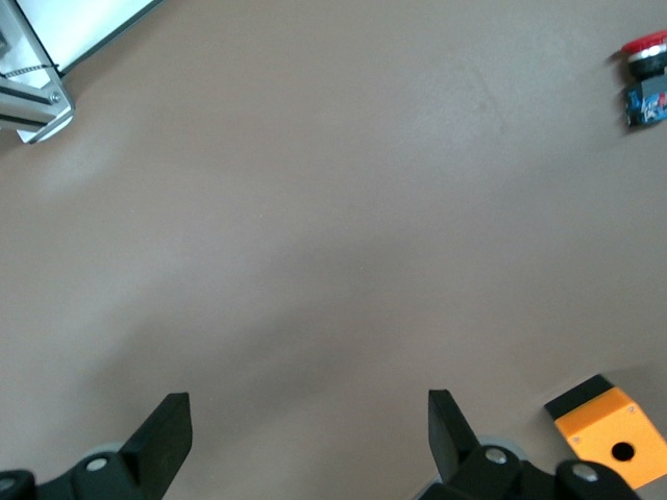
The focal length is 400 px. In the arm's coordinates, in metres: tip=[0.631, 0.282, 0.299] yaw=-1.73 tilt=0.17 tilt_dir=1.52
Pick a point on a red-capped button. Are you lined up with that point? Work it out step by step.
Red-capped button: at (649, 44)
Going straight down, the gripper lands at: (368, 269)
Gap right in the image ≈ 0.257 m
Gap up in the image ≈ 0.217 m
Image right, in the arm's axes = (cos(yaw), sin(yaw)) = (cos(-1.73), sin(-1.73)) = (-0.159, -0.987)
Image up, in the arm's axes = (-sin(yaw), cos(yaw)) = (0.987, -0.159)
Move = gap right * image right + gap up * image up = 0.257 * (-0.159, -0.987) + 0.217 * (0.987, -0.159) = (0.173, -0.288) m
New position = tip + move = (0.631, 0.282) + (0.173, -0.288) = (0.804, -0.006) m
Distance to move = sqrt(0.173^2 + (-0.288)^2) = 0.336 m
Lined up (within 0.02 m)? 0.336 >= 0.02, so no
